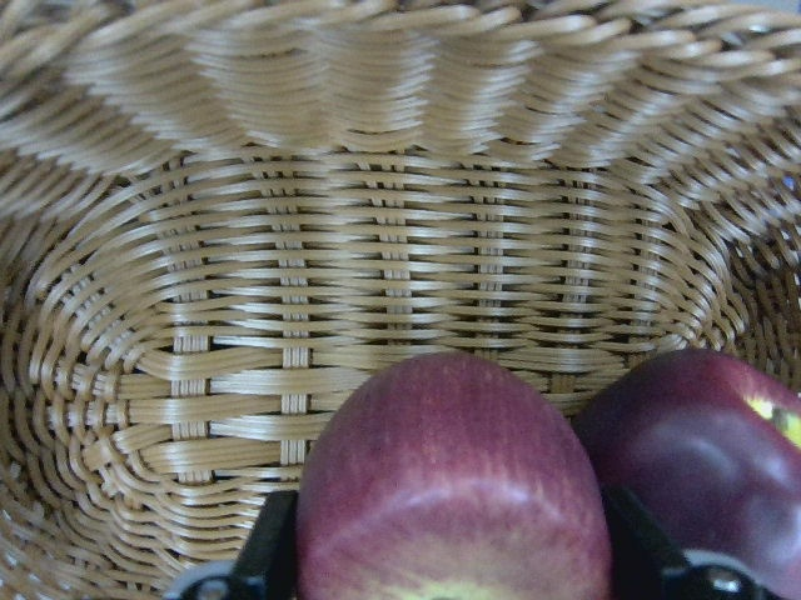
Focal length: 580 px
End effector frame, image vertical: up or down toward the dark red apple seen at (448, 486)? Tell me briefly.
Up, in the camera frame.
